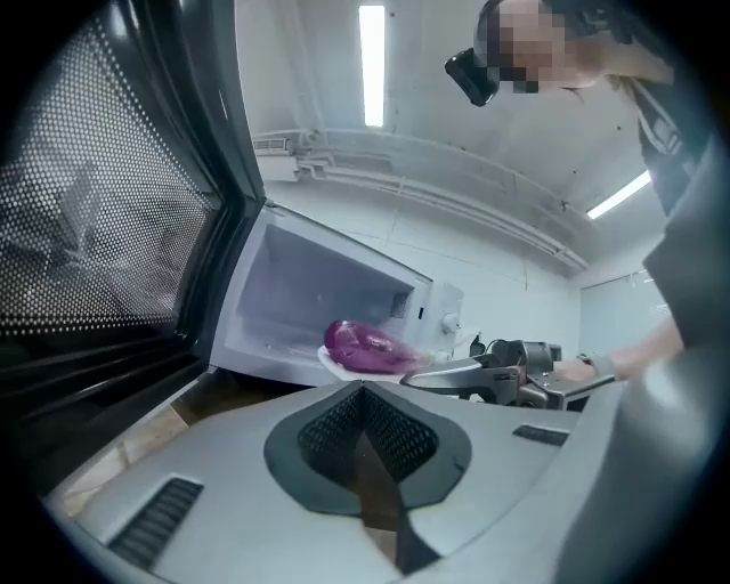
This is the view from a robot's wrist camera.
Which of these is closer to the viewer: the spot at (300, 224) or the spot at (509, 211)? Answer in a sentence.
Answer:
Weighing the spot at (300, 224) against the spot at (509, 211) for camera distance, the nearer is the spot at (300, 224).
How far does the camera sit from the spot at (353, 224)? Answer in a sentence.
Answer:
The depth of the spot at (353, 224) is 2.55 meters.
For the spot at (368, 268) and the spot at (518, 245), which is farther from the camera? Answer in a sentence.
Answer:
When the spot at (368, 268) and the spot at (518, 245) are compared by camera distance, the farther is the spot at (518, 245).
The spot at (491, 175) — depth? Answer in a sentence.
Answer:
The scene depth at the spot at (491, 175) is 1.97 meters.
Distance from camera to the spot at (436, 269): does it exceed 5 meters?
Answer:
no
